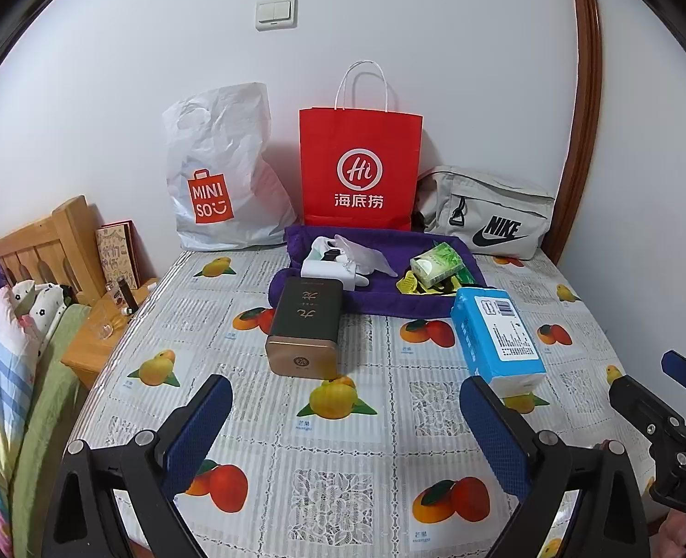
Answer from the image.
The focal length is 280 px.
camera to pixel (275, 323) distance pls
About 12.5 inches.
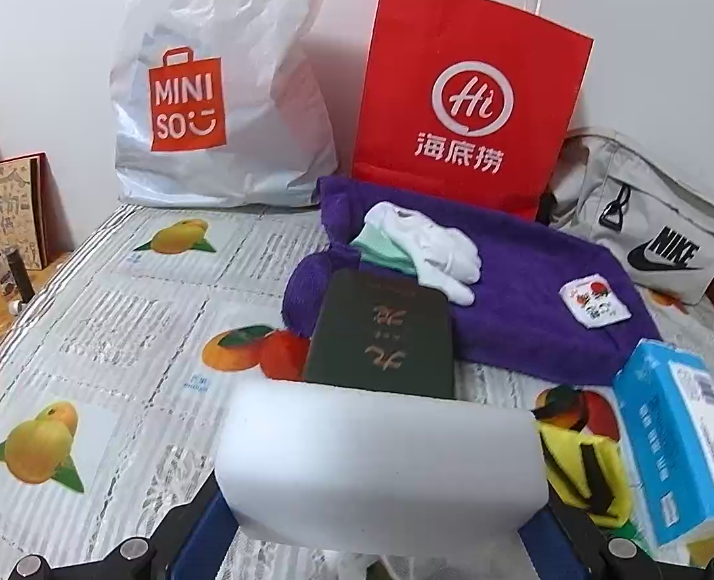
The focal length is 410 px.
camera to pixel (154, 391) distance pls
About 9.3 inches.
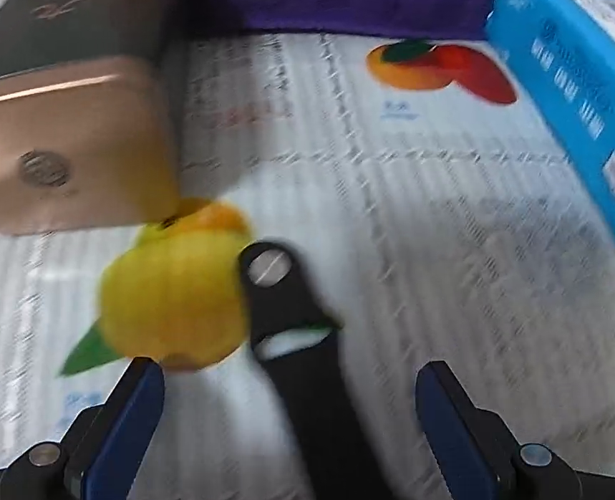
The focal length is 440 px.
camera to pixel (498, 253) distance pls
About 6.0 inches.
